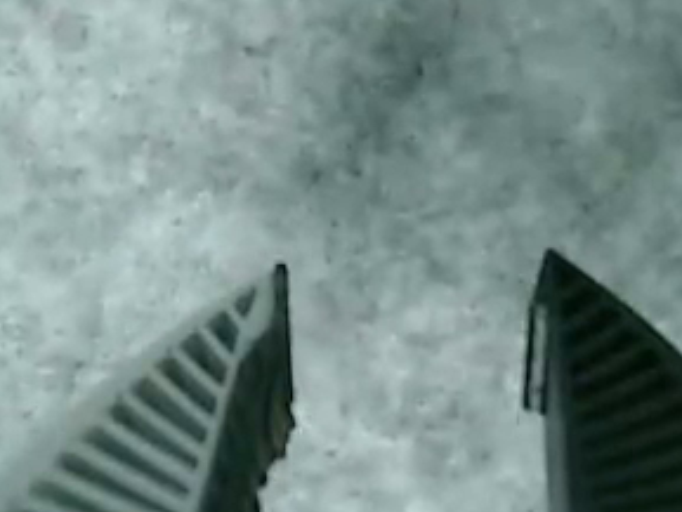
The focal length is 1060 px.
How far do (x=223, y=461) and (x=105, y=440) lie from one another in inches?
0.42

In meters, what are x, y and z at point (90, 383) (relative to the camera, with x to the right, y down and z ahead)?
(-0.033, 0.017, 0.146)

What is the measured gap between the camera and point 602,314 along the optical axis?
0.112 m

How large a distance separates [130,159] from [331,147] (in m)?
0.025

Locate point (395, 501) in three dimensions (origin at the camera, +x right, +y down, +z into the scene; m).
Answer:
(0.008, 0.034, 0.150)

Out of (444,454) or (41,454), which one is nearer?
(41,454)

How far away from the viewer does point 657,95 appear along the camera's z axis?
12.6cm

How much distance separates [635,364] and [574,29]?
0.136 ft

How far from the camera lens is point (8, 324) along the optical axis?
144 millimetres

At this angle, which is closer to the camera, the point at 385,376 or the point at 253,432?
the point at 253,432

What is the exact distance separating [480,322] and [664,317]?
2.4 centimetres

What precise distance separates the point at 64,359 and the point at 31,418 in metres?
0.010

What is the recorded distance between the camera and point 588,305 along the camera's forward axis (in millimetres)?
115

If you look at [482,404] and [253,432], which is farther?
[482,404]

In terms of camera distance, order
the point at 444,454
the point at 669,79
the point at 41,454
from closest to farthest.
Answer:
the point at 41,454
the point at 669,79
the point at 444,454

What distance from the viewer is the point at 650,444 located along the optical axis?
0.095m

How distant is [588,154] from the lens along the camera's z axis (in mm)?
129

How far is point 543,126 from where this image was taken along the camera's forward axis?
0.128 metres

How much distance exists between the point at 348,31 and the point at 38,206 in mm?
45

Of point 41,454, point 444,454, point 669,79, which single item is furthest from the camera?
point 444,454

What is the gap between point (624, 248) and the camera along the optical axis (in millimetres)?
134

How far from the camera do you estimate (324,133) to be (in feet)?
0.425

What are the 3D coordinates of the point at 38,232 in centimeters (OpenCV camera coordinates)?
(-3.8, -0.3, 13.8)
